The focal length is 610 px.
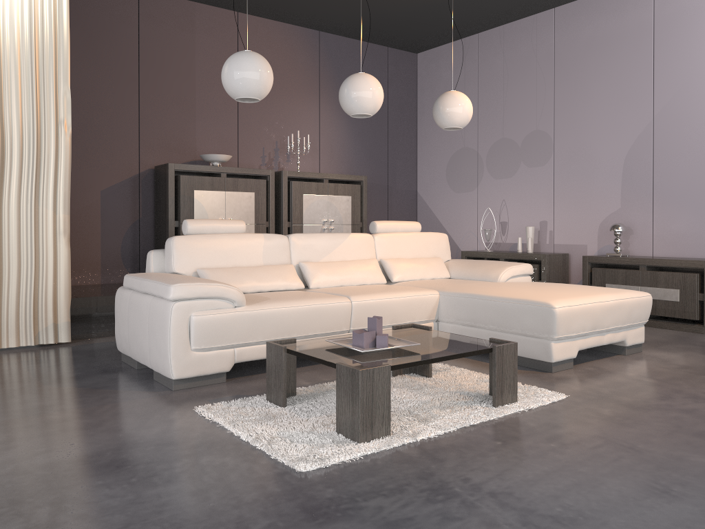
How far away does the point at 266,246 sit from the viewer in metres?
4.01

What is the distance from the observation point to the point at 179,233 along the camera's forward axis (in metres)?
5.46

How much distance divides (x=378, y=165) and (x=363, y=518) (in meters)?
5.88

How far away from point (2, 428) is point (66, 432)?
0.29m

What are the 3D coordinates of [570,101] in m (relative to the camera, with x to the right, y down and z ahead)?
(2.13, -1.30, 5.96)

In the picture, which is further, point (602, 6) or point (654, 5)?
point (602, 6)

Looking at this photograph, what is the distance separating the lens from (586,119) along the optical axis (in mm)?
5817

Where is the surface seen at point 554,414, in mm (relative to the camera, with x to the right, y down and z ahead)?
(868, 772, 2619)

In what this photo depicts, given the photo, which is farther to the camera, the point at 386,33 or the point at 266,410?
the point at 386,33

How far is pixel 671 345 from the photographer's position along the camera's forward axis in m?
4.16

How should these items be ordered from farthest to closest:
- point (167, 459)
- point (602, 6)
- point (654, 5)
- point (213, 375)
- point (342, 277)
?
point (602, 6)
point (654, 5)
point (342, 277)
point (213, 375)
point (167, 459)

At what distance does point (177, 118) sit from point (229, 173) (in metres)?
0.75

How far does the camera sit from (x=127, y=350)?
11.5 ft

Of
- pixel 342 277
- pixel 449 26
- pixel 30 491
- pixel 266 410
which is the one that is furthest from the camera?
pixel 449 26

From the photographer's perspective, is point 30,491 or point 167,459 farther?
point 167,459

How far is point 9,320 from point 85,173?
5.72 ft

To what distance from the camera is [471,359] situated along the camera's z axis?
3723 mm

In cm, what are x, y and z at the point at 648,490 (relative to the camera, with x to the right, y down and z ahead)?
(91, 78, 186)

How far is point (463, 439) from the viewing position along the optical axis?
231 cm

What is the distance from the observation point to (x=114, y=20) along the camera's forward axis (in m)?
5.48

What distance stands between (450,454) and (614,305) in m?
1.95

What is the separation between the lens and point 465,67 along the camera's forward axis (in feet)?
23.1

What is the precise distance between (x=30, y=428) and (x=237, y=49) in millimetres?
4608
